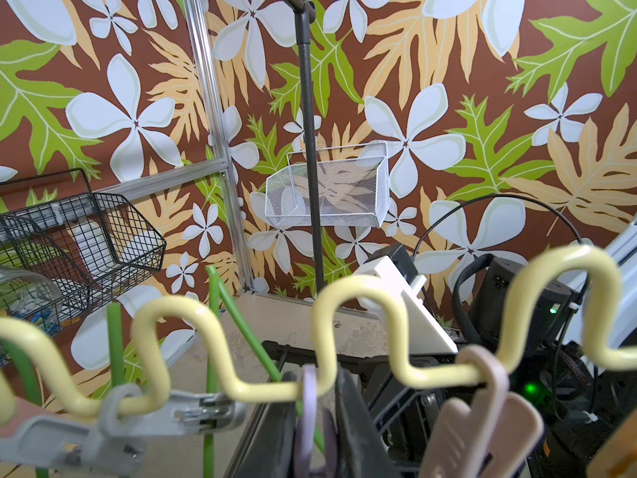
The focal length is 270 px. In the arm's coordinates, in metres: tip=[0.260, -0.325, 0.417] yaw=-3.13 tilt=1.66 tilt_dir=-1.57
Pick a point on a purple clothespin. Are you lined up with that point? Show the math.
Purple clothespin: pixel (309, 417)
Going straight down, the gripper lands at: (319, 386)
Error right in the picture ≈ -0.002 m
Error up in the picture ≈ -0.019 m
Picture right, in the arm's axes = (cos(yaw), sin(yaw)) = (cos(-3.13), sin(-3.13)) = (-1.000, -0.012)
Picture up, in the arm's axes = (-sin(yaw), cos(yaw)) = (0.012, -1.000)
Move = error right · picture right + error up · picture up = -0.002 · (-1.000, -0.012) + (-0.019) · (0.012, -1.000) = (0.002, 0.019) m
Target = tip + move = (0.260, -0.325) + (0.002, 0.019) = (0.262, -0.306) m
Distance to move = √(0.002² + 0.019²) = 0.019 m
Lined up (within 0.02 m)? 0.019 < 0.02, so yes
